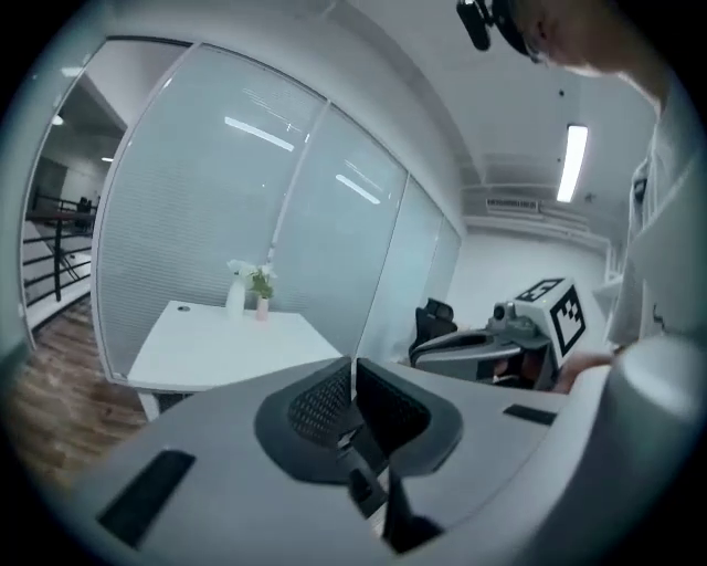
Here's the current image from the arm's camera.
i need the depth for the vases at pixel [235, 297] 0.705 meters
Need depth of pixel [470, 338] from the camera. 0.168 meters
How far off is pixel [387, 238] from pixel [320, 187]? 0.773 meters
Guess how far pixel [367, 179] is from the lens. 1.239 meters
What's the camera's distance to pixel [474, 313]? 2.558 meters
